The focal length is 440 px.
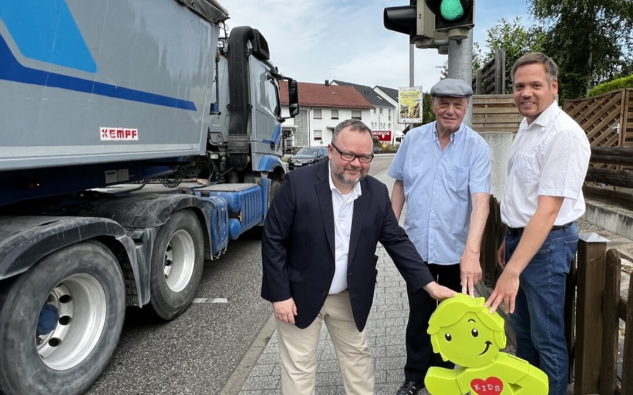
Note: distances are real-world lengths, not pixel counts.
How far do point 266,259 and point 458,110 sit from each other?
1.36m

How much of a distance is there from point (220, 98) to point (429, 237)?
4818mm

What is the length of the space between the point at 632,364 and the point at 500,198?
15.5ft

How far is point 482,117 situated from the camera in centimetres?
716

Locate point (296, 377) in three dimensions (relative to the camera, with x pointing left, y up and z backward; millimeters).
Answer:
(103, -923, -2250)

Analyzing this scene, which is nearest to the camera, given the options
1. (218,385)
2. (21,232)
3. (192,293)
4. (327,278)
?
(327,278)

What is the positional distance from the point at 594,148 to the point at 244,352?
712cm

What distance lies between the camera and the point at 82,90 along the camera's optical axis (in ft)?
9.84

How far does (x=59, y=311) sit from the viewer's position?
2.93m

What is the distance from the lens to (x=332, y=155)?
6.87ft

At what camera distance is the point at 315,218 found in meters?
2.10

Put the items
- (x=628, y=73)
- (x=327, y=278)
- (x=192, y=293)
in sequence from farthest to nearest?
(x=628, y=73)
(x=192, y=293)
(x=327, y=278)

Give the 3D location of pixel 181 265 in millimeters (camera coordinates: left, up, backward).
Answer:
(1381, -701, -4496)

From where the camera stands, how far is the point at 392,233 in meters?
2.32

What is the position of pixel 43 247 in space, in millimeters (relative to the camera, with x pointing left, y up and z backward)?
(1585, -293, -2557)

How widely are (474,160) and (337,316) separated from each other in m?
1.19

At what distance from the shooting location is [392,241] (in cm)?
233

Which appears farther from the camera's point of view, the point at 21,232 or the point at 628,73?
the point at 628,73

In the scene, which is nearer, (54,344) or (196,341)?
(54,344)

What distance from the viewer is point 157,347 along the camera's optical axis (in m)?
3.68

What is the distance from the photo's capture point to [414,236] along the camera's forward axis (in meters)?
2.72

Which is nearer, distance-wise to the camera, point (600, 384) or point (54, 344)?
point (600, 384)

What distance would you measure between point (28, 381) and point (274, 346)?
1.72 m
